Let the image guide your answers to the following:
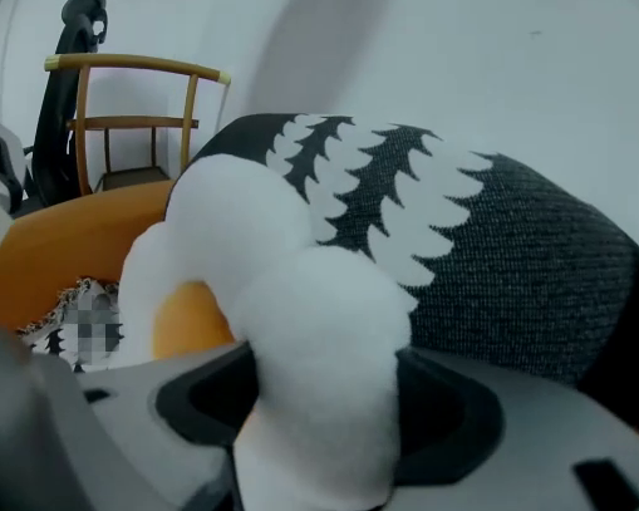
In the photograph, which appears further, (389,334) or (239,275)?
(239,275)

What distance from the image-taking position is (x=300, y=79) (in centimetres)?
21.1

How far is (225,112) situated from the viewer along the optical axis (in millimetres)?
371

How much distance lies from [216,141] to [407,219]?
0.307 metres

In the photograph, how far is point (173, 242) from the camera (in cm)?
13.1

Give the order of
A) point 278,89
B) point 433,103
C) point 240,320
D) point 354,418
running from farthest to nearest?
point 278,89, point 433,103, point 240,320, point 354,418

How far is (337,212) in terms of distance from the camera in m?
0.132

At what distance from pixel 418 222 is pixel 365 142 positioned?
7.5 cm

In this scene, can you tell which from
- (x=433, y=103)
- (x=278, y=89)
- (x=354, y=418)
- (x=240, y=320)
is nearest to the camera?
(x=354, y=418)

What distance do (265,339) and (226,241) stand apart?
0.202 ft

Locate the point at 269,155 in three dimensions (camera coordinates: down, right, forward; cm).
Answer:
(-10.2, -5.1, 17.9)

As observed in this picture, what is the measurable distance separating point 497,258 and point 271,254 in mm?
122

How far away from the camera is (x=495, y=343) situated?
0.072 meters

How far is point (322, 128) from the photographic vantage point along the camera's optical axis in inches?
6.09

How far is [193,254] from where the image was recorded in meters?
0.121

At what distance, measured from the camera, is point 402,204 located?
0.111 meters

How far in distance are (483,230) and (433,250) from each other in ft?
0.102

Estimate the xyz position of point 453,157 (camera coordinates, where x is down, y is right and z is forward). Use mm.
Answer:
(-63, 85, 99)

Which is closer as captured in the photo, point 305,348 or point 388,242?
point 305,348

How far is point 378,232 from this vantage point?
0.381ft

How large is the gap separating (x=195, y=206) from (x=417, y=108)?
20.2 centimetres

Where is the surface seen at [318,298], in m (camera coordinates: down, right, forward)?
(0.019, -0.001, 0.083)
